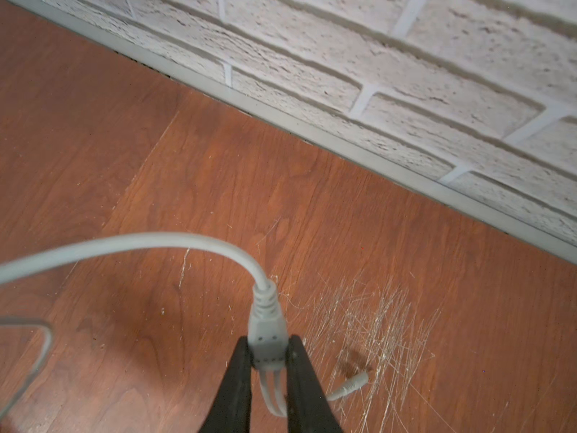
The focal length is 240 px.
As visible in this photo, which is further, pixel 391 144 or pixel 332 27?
pixel 391 144

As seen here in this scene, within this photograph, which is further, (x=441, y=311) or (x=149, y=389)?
(x=441, y=311)

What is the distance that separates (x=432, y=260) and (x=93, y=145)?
41.3 centimetres

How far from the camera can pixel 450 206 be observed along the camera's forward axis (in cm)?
31.9

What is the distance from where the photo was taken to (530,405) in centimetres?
26.0

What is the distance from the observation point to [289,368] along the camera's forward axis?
3.20 inches

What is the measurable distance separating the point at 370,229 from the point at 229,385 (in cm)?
24.6

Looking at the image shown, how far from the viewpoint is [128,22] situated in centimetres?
30.7

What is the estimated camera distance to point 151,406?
215 millimetres

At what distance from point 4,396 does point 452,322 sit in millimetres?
435

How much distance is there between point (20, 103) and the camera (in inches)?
10.74

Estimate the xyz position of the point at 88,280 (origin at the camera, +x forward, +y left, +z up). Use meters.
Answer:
(0.234, 0.206, -0.062)

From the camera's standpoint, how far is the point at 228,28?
26.1cm

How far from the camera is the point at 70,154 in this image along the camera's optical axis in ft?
0.869

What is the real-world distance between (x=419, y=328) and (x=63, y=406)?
34.5 centimetres

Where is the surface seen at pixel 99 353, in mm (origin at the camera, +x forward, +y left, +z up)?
(220, 181, -123)

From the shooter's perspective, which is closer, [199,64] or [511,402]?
[511,402]
